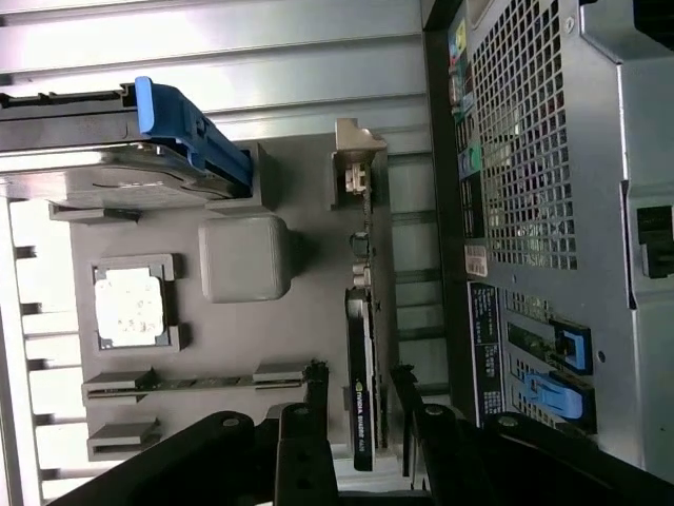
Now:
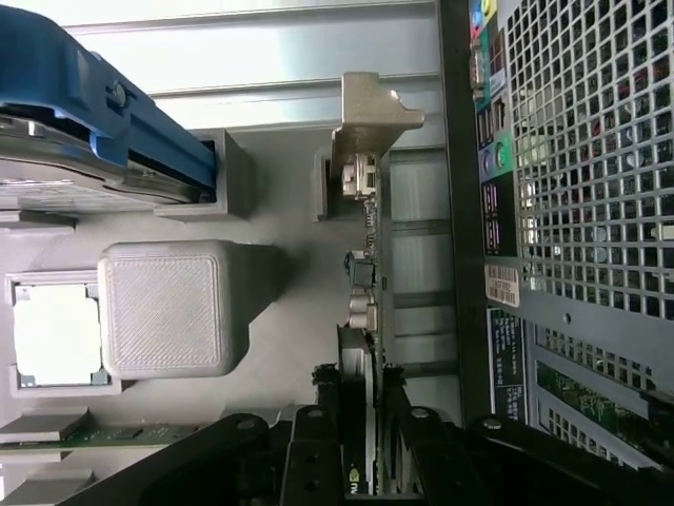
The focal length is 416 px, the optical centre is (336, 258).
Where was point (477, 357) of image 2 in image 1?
[461, 321]
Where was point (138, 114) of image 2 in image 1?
[210, 136]
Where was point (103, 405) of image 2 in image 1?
[164, 363]
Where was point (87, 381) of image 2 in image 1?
[153, 342]
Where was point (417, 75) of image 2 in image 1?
[408, 94]
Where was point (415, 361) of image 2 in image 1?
[412, 327]
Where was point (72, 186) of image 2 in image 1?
[160, 186]
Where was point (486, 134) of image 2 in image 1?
[462, 141]
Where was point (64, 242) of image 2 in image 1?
[130, 234]
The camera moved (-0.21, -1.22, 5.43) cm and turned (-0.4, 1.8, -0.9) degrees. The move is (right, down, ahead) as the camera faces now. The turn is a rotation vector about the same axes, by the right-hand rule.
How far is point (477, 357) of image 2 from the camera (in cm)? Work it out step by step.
Same point in image 1: (461, 321)
Lens distortion: small
With the camera's turn undone = (461, 321) rotated by (0.4, -1.8, 0.9) degrees = (446, 319)
Disparity in y = 319 - 357 = -38 px
Pixels from centre = 319 - 258 = 61 px
Depth = (focal length * move down - pixels from centre * move ahead) / disparity = (416 * (-1.22) - 61 * 5.43) / (-38) = (-507.52 - 331.23) / (-38) = -838.75 / (-38) = 22.1 cm
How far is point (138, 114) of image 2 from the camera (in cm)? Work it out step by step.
Same point in image 1: (210, 136)
Lens distortion: small
With the camera's turn undone = (210, 136) rotated by (0.4, -1.8, 0.9) degrees = (197, 130)
Disparity in x = 197 - 138 = 59 px
Pixels from centre = 197 - 336 = -139 px
Depth = (focal length * move right - pixels from centre * move ahead) / disparity = (416 * (-0.21) - (-139) * 5.43) / 59 = (-87.36 - (-754.77)) / 59 = 667.41 / 59 = 11.3 cm
